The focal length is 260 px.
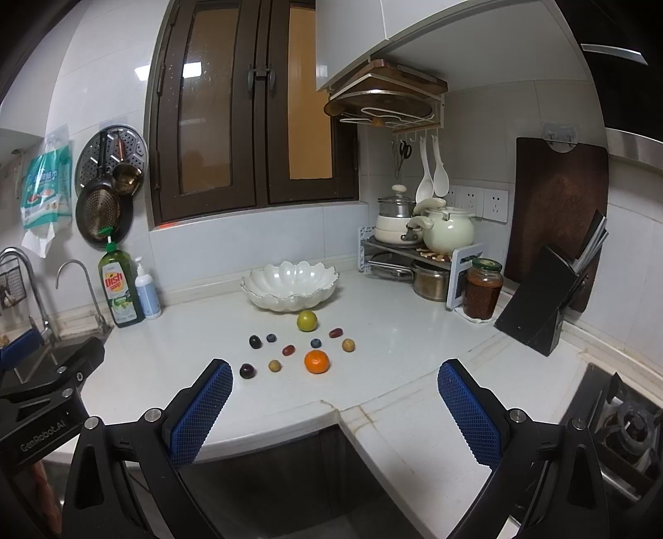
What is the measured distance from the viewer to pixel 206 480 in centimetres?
31.0

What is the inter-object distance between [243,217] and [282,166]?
9.34 inches

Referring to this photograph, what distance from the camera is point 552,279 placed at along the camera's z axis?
1.306 feet

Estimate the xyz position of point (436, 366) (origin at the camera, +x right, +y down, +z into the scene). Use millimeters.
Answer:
(196, 157, 451)

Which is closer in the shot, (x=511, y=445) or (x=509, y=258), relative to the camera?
(x=511, y=445)

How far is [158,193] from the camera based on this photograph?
65.6 centimetres

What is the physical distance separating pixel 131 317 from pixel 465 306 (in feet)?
3.150

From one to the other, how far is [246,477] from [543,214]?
85.9cm

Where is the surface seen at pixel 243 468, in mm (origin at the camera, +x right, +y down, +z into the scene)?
(-160, 317, 339)

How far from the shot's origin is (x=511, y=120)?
464 mm

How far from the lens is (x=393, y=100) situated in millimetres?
526

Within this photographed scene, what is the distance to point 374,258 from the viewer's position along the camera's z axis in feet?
3.115

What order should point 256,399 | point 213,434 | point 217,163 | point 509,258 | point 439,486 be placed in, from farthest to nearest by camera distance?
point 217,163
point 509,258
point 256,399
point 213,434
point 439,486

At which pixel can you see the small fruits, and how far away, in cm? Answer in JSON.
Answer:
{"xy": [274, 365], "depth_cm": 45.1}

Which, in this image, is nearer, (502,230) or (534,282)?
(534,282)

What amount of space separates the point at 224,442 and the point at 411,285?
71.0 cm

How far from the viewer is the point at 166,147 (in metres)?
0.616

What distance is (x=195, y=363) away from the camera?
18.22 inches
